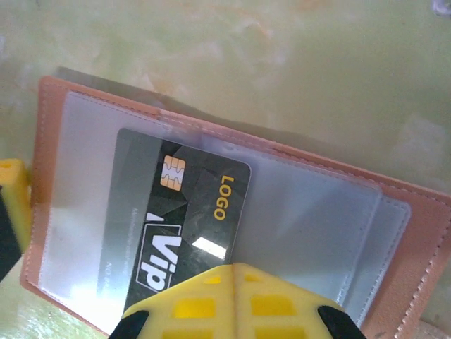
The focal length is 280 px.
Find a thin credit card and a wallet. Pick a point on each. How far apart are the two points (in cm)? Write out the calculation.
Thin credit card: at (176, 200), depth ≈ 10.3 cm
Wallet: at (359, 236), depth ≈ 8.9 cm
Offset in the image plane ≈ 6.3 cm
Depth offset = 10.3 − 8.9 = 1.4 cm
Straight-line distance = √(offset in the image plane² + depth offset²) = √(6.3² + 1.4²) = 6.5 cm
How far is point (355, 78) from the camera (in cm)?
8.6
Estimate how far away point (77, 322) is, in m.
0.135
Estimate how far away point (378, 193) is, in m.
0.086
